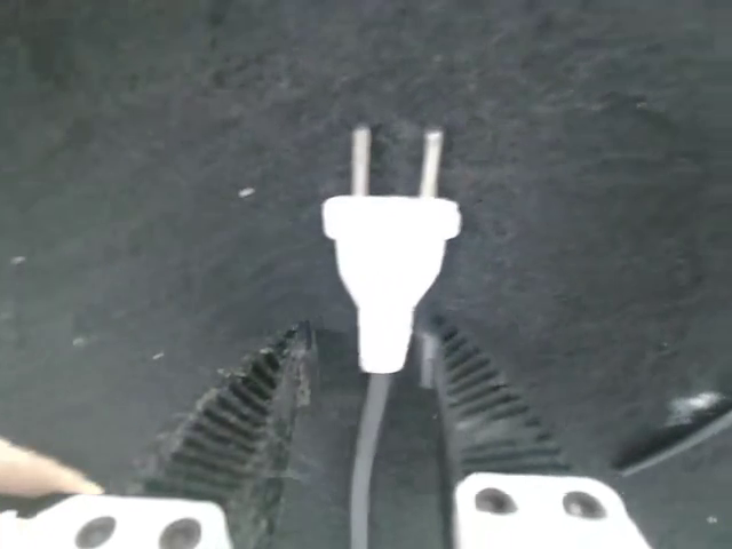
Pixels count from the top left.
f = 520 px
distance from camera to the white two-prong plug near (389, 246)? Reply in plain English. 0.099 metres, roughly.
distance from camera to the black bench near (136, 136)? Reply in plain English. 0.097 metres, roughly.
distance from camera to point (386, 176)? Reply in plain English. 0.101 metres, roughly.
distance from camera to point (646, 76)? Reply in plain English. 0.093 metres, roughly.
distance from camera to point (483, 396)? Reply in plain English. 0.098 metres, roughly.
distance from camera to point (676, 366)? Reply in plain English. 0.122 metres, roughly.
For this image, determine the depth of point (538, 361). Reply in plain English. About 0.121 metres.
